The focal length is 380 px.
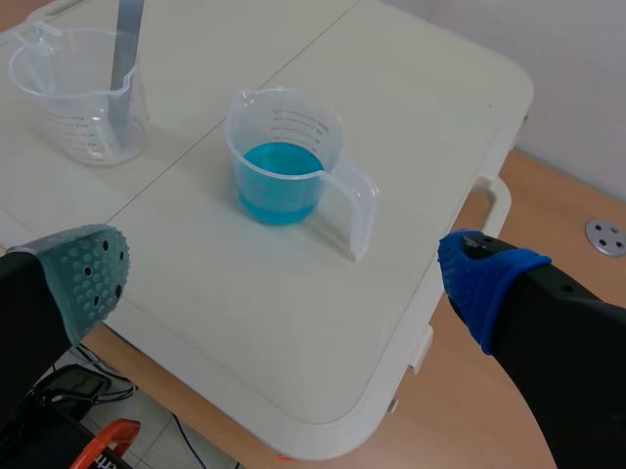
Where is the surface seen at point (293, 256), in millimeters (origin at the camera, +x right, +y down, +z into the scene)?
(-22, 21, 339)

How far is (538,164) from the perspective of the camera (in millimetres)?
770

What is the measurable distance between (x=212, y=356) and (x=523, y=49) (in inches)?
25.84

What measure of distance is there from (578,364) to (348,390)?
0.799ft

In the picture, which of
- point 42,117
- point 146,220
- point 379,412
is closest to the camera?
point 379,412

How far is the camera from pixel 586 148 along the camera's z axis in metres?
0.693

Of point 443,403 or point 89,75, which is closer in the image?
point 89,75

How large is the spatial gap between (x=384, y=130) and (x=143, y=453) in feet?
2.973

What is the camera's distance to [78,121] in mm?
298

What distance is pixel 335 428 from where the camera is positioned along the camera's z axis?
10.82 inches

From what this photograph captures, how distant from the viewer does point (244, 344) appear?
11.71 inches

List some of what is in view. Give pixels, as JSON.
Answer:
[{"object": "blue beaker", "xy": [286, 157]}]

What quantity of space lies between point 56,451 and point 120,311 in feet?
0.870

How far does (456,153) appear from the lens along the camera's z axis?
419mm

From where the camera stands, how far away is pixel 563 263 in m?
0.665

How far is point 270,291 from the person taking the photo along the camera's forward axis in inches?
12.61

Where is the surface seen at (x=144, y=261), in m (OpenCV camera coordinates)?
(-0.147, 0.025, 0.321)

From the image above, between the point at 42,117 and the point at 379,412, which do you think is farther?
the point at 42,117
